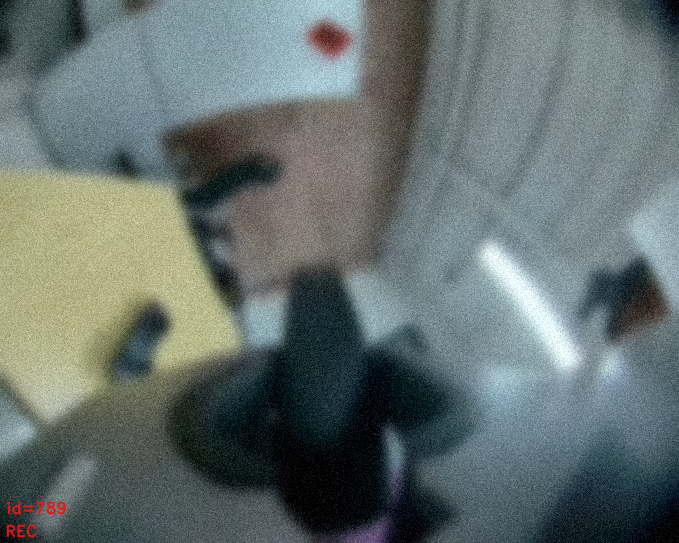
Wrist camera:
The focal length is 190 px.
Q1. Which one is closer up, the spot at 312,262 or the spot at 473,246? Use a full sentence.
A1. From the camera's viewpoint, the closer of the spot at 312,262 and the spot at 473,246 is the spot at 473,246.

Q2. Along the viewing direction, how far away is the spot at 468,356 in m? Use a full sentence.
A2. The depth of the spot at 468,356 is 2.19 m.

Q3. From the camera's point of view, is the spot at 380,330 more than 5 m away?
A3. No

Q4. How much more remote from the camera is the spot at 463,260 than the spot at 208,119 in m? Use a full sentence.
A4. Relative to the spot at 208,119, the spot at 463,260 is further back by 1.07 m.

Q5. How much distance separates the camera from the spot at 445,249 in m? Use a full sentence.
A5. The spot at 445,249 sits 2.14 m from the camera.

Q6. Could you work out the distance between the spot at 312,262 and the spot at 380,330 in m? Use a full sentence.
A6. Taking depth into account, the spot at 312,262 and the spot at 380,330 are 1.35 m apart.

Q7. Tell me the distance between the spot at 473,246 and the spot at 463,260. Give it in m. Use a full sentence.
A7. The estimated distance from the spot at 463,260 to the spot at 473,246 is 0.21 m.

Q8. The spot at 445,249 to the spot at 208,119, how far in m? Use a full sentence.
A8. The distance of the spot at 445,249 from the spot at 208,119 is about 2.60 m.

